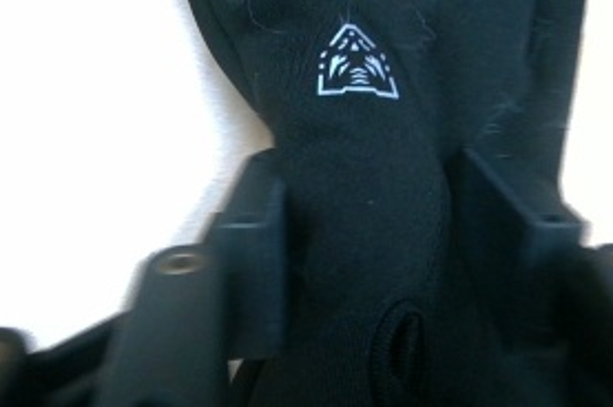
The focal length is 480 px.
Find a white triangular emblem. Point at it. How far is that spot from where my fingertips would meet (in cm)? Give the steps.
Where the fingertips would meet: pixel (388, 203), depth ≈ 11.2 cm
White triangular emblem: pixel (357, 63), depth ≈ 9.3 cm
Ahead = object depth - fingertip depth = 9.3 - 11.2 = -1.9 cm
Right of the fingertips ≈ -0.8 cm
Down from the fingertips ≈ -2.7 cm
Distance = sqrt(ahead^2 + right^2 + down^2) = sqrt((-1.9)^2 + (-0.8)^2 + (-2.7)^2) = 3.4 cm
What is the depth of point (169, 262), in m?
0.07
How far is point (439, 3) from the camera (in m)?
0.10
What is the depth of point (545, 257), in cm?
7.8
